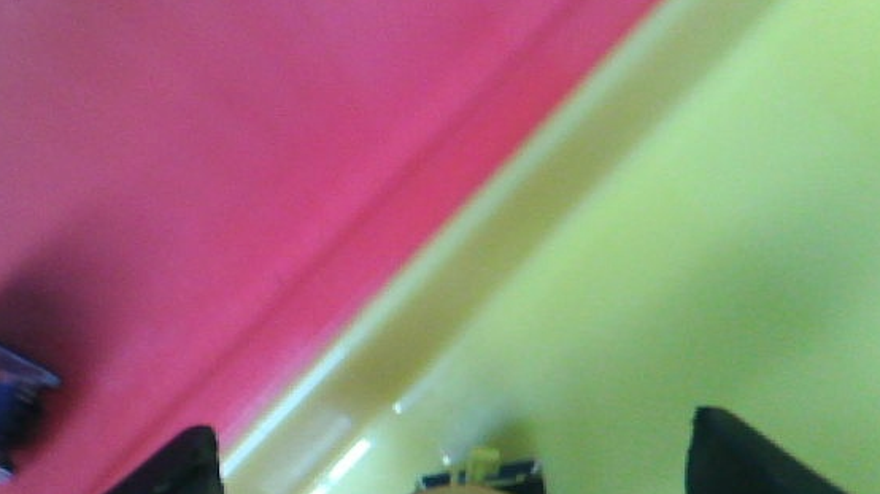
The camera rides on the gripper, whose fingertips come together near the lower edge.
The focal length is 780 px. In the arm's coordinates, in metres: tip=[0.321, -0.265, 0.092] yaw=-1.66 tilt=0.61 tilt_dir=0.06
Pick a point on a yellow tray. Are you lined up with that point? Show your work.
Yellow tray: pixel (726, 227)
Going straight down, the gripper lands at: (473, 477)
Gap right in the picture ≈ 0.060 m
Gap up in the picture ≈ 0.060 m
Picture right, in the arm's axes = (cos(yaw), sin(yaw)) = (cos(-1.66), sin(-1.66)) = (-0.089, -0.996)
Picture up, in the arm's axes = (-sin(yaw), cos(yaw)) = (0.996, -0.089)
Move = gap right × picture right + gap up × picture up = 0.060 × (-0.089, -0.996) + 0.060 × (0.996, -0.089) = (0.054, -0.065) m
Target = tip + move = (0.321, -0.265) + (0.054, -0.065) = (0.375, -0.330) m
Distance to move = √(0.054² + (-0.065)²) = 0.085 m
Lined up (within 0.02 m)? 0.085 ≥ 0.02, so no
